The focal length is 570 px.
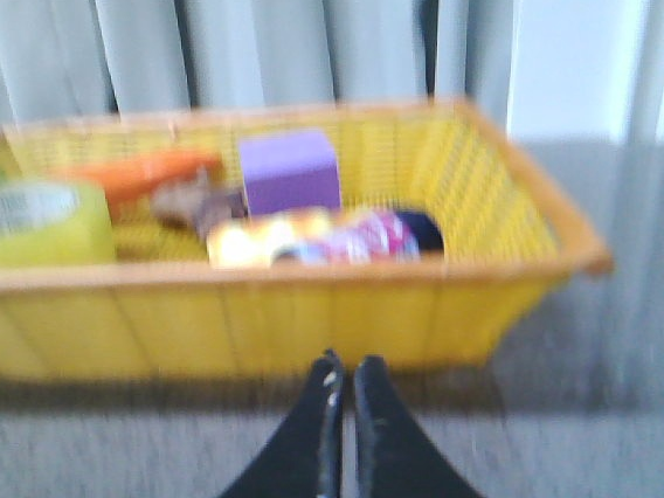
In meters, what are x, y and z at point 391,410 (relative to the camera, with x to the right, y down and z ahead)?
(0.009, 0.025, 0.089)

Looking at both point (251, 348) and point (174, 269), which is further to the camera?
point (251, 348)

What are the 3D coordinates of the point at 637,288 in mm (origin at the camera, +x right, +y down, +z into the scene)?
(178, 23, 333)

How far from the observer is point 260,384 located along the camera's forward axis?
0.272 metres

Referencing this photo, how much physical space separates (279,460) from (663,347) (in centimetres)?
26.3

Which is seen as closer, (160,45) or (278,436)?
(278,436)

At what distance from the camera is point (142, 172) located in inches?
17.11

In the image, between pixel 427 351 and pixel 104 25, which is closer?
pixel 427 351

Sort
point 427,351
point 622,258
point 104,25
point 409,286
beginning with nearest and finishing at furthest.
point 409,286
point 427,351
point 622,258
point 104,25

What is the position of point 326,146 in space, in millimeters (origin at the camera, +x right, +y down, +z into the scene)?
(-3, -67, 376)

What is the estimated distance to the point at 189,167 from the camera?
446 millimetres

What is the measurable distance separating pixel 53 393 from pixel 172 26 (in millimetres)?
448

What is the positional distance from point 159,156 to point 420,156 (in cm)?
20.5

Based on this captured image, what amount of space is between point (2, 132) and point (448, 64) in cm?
42.4

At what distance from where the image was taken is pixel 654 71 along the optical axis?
59.3cm

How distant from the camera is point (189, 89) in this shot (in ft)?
2.112

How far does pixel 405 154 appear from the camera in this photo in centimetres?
45.2

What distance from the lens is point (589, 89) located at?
61.2cm

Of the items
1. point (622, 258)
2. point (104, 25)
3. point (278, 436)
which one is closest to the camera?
point (278, 436)

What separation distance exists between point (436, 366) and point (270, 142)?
0.202 m

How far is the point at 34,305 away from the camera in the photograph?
0.744ft

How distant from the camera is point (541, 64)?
1.989ft

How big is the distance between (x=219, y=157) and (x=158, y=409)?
0.823 feet
